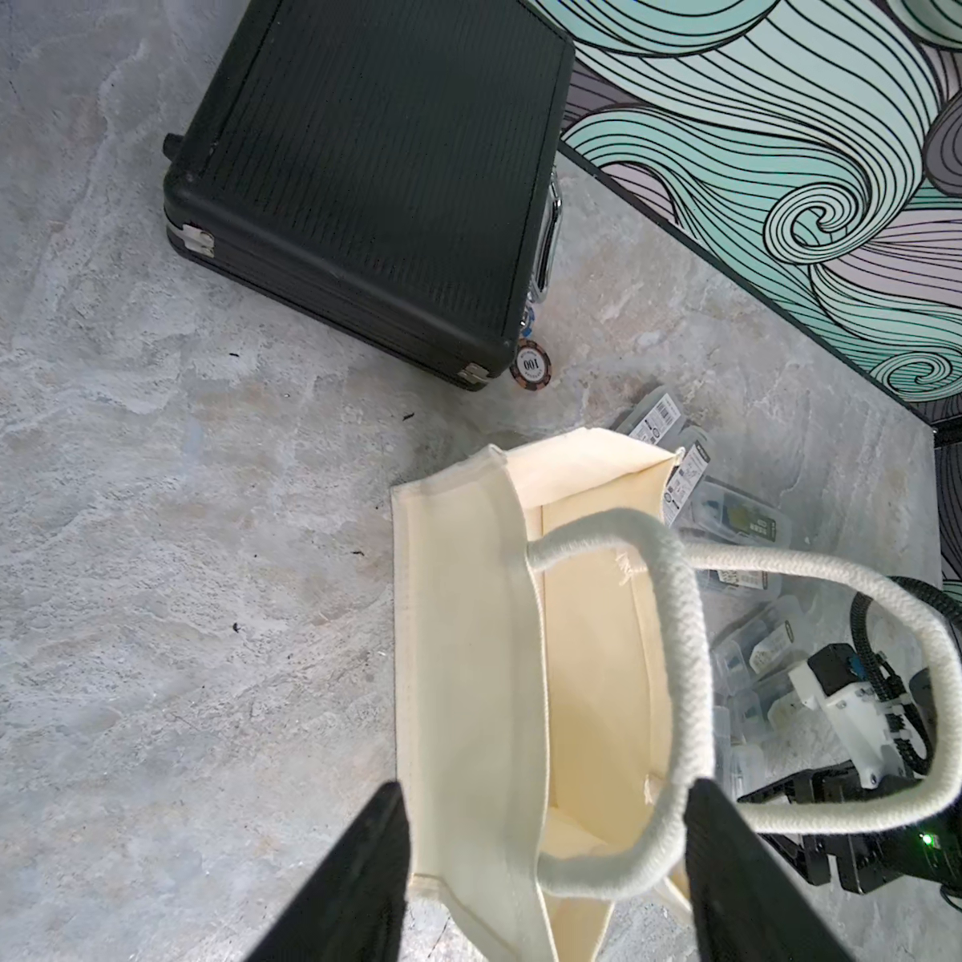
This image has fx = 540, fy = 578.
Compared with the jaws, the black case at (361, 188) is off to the left.
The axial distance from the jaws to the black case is 317 mm.
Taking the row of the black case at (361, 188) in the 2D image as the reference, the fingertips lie below it.
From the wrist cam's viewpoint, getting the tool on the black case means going up.
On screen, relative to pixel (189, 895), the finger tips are higher.
